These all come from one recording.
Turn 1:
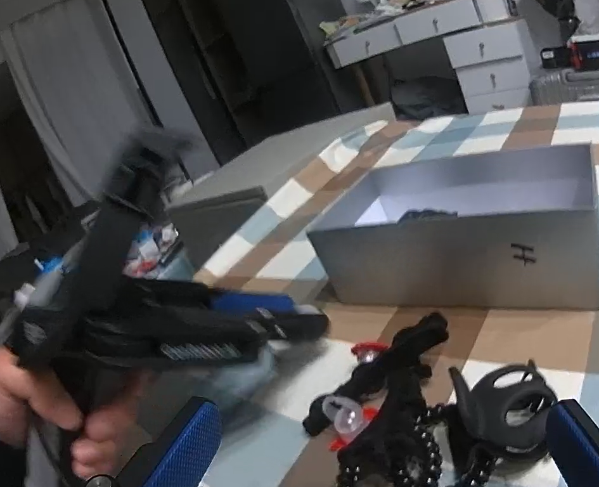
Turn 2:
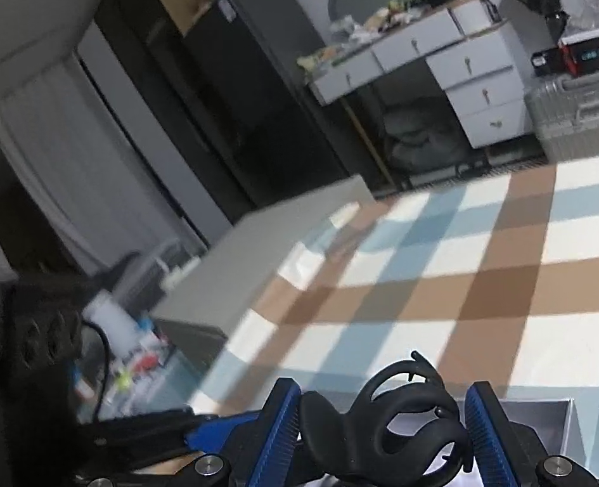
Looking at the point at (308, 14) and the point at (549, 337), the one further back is the point at (308, 14).
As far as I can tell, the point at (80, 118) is 303 cm from the camera.
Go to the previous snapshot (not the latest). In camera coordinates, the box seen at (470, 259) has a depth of 20 cm.
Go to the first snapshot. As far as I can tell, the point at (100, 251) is 16 cm from the camera.
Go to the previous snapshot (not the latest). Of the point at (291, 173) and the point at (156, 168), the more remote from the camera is the point at (291, 173).
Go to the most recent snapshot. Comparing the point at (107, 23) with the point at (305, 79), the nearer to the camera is the point at (305, 79).
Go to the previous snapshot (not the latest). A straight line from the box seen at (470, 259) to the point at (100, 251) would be 19 cm long.
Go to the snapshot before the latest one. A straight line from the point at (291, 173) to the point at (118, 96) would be 328 cm long.
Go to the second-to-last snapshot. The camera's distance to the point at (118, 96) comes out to 311 cm.
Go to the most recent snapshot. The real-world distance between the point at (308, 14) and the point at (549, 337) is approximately 237 cm.
